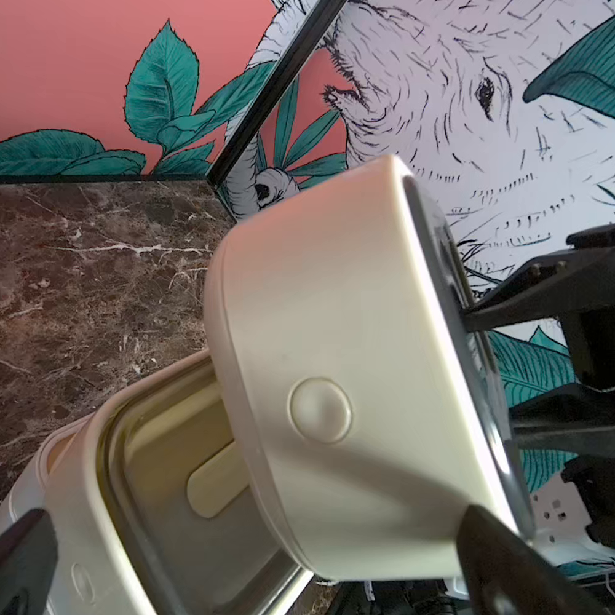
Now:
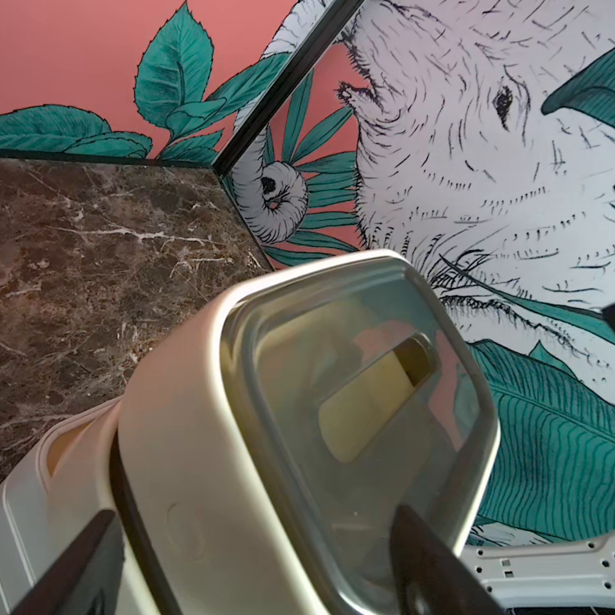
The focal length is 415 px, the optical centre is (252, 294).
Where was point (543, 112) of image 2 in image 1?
[525, 100]
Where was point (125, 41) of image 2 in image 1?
[112, 63]
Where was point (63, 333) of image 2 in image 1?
[66, 349]
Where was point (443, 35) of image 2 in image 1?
[422, 33]
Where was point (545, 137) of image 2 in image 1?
[529, 124]
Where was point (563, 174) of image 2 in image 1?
[549, 160]
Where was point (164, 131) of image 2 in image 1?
[156, 146]
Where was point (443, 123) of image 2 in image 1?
[428, 119]
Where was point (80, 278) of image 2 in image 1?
[80, 294]
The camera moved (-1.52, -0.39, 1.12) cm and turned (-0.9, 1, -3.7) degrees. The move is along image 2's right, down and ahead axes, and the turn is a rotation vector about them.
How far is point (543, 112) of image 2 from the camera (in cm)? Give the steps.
Same point in image 1: (525, 100)
Lens distortion: small, but non-square pixels can throw off triangulation
Estimated depth ~ 61.2 cm
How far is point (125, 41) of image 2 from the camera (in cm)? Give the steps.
Same point in image 1: (112, 63)
Lens distortion: small, but non-square pixels can throw off triangulation
Estimated depth ~ 58.8 cm
